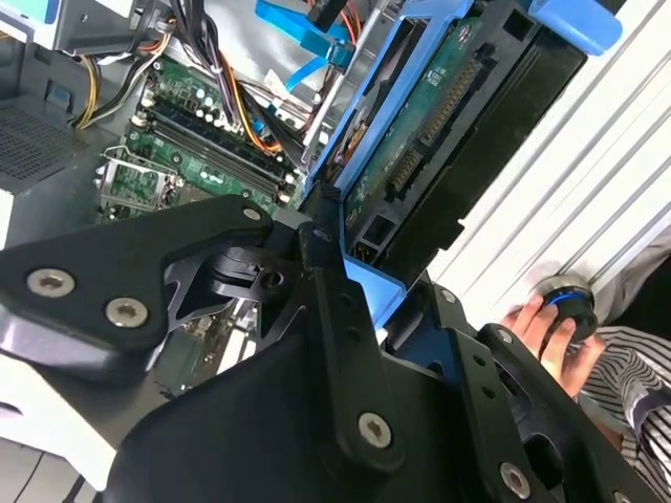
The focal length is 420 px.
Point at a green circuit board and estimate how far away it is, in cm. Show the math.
Pixel: (427, 94)
Endpoints: (372, 195), (479, 22)
Size in pixels = √((479 − 372)² + (195 − 22)²) = 203 px
Real size ≈ 5.5 cm
Depth = focal length × real size ÷ size in pixels = 420 × 5.5 ÷ 203 = 11.4 cm
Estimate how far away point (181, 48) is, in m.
0.364
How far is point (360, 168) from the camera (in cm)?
15.3
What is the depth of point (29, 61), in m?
0.376
